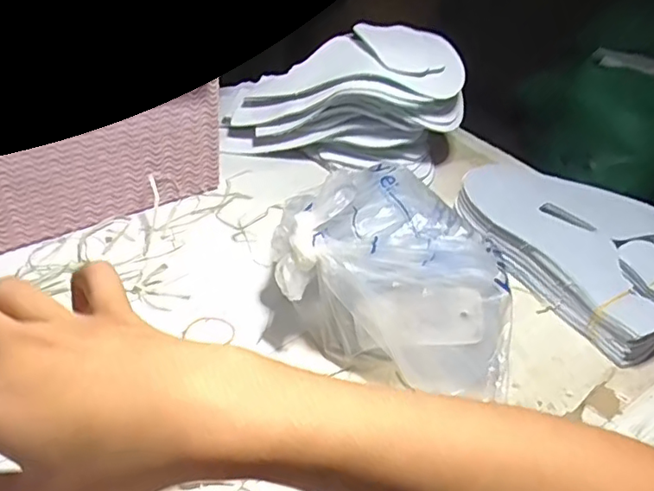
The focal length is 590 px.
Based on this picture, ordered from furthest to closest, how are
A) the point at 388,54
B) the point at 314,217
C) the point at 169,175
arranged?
the point at 388,54 > the point at 169,175 > the point at 314,217

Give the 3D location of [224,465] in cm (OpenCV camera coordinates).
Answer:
(-3.8, 8.2, 22.0)

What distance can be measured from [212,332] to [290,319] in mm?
74

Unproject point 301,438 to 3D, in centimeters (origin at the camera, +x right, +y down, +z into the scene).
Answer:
(-1.0, 7.4, 22.5)

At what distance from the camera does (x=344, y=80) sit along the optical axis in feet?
2.279

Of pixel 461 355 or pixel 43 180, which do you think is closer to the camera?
pixel 461 355

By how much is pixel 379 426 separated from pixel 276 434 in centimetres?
4.4

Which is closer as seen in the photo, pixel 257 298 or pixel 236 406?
pixel 236 406

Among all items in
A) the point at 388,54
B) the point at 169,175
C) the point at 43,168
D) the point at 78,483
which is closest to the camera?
the point at 78,483

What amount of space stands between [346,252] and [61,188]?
0.307m

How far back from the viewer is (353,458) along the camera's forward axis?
230mm

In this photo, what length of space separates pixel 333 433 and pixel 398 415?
1.26 inches

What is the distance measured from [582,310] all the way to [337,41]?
0.438m

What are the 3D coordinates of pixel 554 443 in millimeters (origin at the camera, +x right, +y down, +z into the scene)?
(98, 85, 254)

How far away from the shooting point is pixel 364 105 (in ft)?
2.287

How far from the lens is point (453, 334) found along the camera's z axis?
481 mm

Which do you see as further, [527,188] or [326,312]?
[527,188]

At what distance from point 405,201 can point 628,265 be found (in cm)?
25.1

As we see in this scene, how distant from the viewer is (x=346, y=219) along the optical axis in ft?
1.732

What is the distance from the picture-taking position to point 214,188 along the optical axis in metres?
0.705

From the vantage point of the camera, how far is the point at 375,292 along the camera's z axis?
1.495 feet

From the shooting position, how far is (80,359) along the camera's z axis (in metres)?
0.241

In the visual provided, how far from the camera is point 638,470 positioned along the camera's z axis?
9.90 inches
